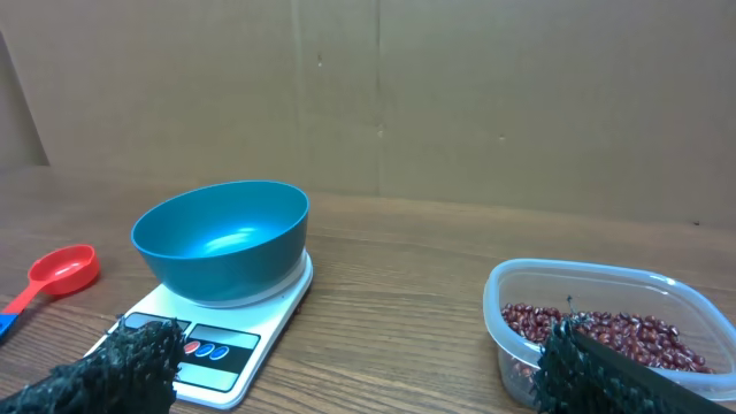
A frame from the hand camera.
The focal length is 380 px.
Operator: How much up or down, in gripper terms, separates the jaws' aim from the red button?
[A] 17.3 cm down
[B] 17.3 cm up
Robot: [A]
Operator: Range to the white scale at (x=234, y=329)?
[A] 18.3 cm
[B] 33.4 cm
[C] 10.1 cm
Robot: [B]
Operator: how far are the fingertips from the blue bowl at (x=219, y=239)?
[A] 37.9 cm
[B] 17.3 cm
[C] 82.9 cm
Robot: [A]
Operator: The red button — how far ahead of the fingertips along the approach axis?
[A] 9.1 cm
[B] 17.0 cm
[C] 31.7 cm
[D] 59.2 cm
Robot: [B]
Operator: By how much, and which way, is the white scale off to the side of the gripper?
[A] 11.9 cm right
[B] 11.9 cm left
Robot: [B]
